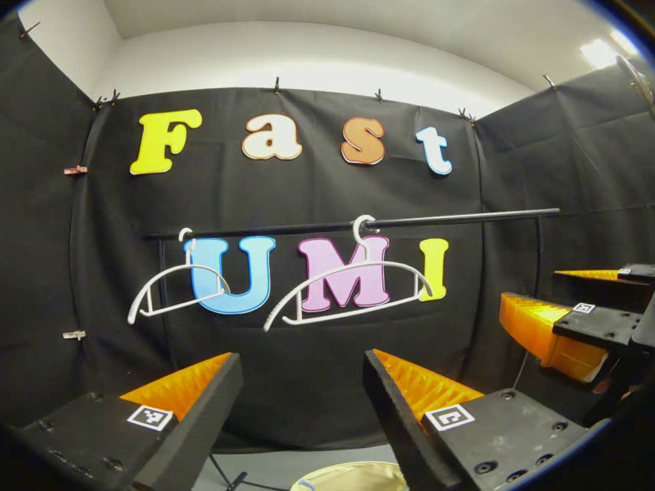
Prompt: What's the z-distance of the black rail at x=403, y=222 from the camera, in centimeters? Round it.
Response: Depth: 47 centimeters.

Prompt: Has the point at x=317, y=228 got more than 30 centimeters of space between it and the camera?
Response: Yes.

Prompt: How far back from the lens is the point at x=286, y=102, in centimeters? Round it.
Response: Estimated at 99 centimeters.

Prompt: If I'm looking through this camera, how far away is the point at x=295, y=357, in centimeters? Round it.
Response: Maybe 92 centimeters.

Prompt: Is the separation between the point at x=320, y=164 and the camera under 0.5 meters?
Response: No.

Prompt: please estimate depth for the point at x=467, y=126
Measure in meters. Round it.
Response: Roughly 1.22 meters.

